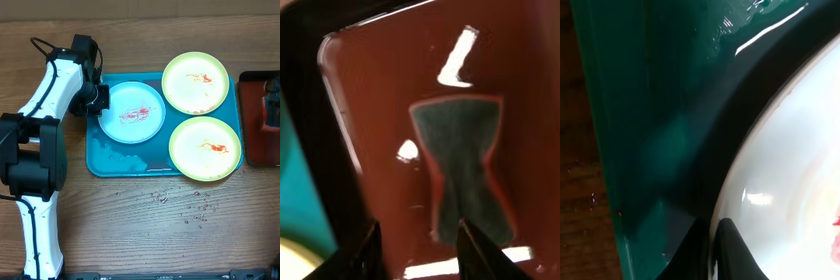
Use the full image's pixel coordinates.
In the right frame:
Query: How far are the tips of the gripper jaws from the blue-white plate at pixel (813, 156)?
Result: 5cm.
